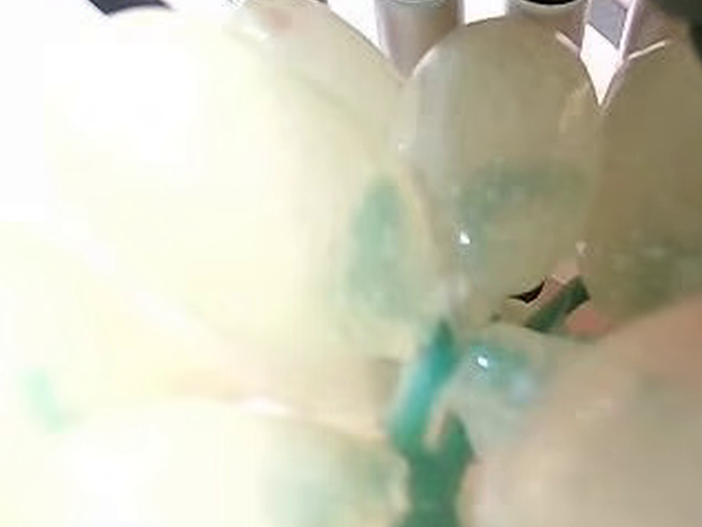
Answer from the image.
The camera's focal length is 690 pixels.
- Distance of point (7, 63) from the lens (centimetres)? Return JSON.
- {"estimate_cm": 18.6}
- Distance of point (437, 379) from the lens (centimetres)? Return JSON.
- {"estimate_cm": 10.6}
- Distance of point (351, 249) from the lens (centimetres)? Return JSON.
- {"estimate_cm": 10.5}
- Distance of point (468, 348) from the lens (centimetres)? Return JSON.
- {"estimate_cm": 10.6}
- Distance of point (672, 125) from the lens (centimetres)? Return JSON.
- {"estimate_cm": 8.2}
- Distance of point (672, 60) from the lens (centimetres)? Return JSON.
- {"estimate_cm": 8.2}
